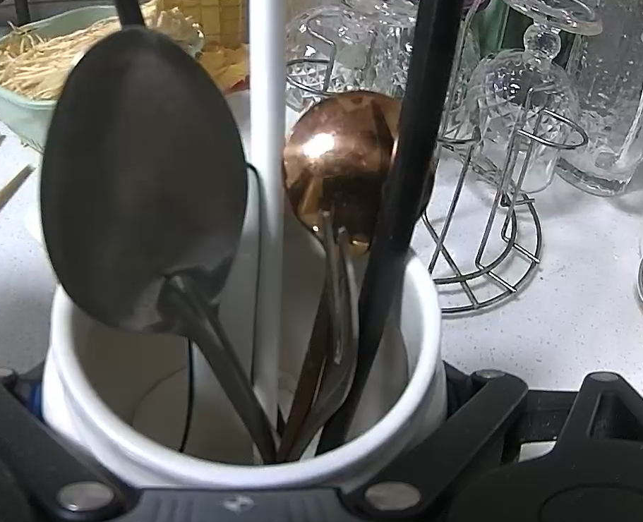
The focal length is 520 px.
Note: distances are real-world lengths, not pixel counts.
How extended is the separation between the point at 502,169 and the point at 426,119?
0.242 meters

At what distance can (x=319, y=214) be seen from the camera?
3.80 inches

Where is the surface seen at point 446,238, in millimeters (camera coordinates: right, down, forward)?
(71, -12, 291)

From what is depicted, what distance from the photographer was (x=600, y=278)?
28.5 centimetres

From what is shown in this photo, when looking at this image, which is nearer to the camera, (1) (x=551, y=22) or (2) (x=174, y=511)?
(2) (x=174, y=511)

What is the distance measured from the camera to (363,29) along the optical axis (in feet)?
0.819

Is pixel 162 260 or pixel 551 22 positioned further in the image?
pixel 551 22

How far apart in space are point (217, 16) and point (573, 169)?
28.0cm

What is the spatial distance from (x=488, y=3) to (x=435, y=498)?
0.844 ft

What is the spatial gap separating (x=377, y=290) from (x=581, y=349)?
0.673 ft

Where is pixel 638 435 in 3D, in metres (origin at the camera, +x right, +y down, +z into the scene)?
(0.055, 0.030, 0.074)

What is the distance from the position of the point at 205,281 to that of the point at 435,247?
0.218 meters

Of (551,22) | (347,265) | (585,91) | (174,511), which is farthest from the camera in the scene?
(585,91)

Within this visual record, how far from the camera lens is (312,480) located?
67 millimetres

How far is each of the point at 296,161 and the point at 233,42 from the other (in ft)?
1.008

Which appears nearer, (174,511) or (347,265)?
(174,511)

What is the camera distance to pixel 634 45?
0.844 ft

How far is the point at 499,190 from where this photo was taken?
29.8 centimetres

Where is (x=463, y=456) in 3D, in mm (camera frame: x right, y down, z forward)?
(21, 28, 68)

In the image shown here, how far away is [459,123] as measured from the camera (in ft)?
0.954

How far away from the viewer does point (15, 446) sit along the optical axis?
0.059m

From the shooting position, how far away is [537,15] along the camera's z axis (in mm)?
236

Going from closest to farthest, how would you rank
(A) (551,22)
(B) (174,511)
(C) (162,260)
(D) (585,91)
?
(B) (174,511) < (C) (162,260) < (A) (551,22) < (D) (585,91)
